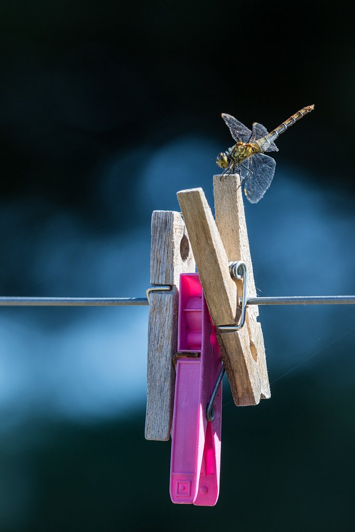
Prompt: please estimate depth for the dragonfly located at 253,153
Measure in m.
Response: approx. 0.316 m

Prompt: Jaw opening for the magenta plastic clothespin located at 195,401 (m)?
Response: approx. 0.013 m

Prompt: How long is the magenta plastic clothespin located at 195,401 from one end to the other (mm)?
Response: approx. 67 mm

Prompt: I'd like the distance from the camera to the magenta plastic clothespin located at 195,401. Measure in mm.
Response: approx. 245 mm

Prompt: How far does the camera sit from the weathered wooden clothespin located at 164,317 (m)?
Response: approx. 0.248 m

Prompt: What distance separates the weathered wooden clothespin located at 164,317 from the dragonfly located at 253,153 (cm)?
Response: approx. 9.3 cm

